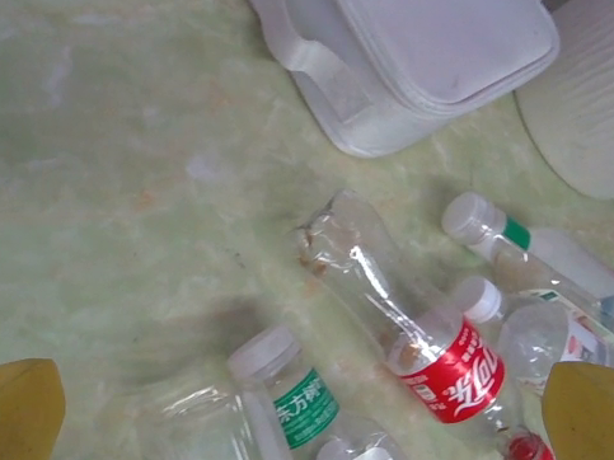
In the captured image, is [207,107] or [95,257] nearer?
[95,257]

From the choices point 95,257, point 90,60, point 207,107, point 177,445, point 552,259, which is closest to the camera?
point 177,445

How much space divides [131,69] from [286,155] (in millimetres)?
119

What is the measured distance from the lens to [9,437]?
82 millimetres

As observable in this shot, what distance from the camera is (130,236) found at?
0.940 feet

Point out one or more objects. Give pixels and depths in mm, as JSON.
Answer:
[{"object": "red-labelled cola bottle", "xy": [449, 358], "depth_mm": 313}, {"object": "flat white lidded box", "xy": [398, 9], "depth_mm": 322}]

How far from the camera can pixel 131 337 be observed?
27.4 cm

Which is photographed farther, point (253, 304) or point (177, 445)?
point (253, 304)

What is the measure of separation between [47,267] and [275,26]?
8.08 inches

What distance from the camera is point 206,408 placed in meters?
0.261

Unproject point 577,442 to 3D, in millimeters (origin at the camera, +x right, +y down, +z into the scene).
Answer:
(46, 36, 87)

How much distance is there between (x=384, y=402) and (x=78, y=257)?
0.723 feet

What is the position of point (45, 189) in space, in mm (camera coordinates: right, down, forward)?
(-143, -22, 268)

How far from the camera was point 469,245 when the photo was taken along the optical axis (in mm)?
410

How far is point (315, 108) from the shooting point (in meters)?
0.369

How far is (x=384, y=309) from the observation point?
313 millimetres

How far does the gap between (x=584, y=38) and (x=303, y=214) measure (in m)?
0.327

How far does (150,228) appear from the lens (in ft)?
0.964
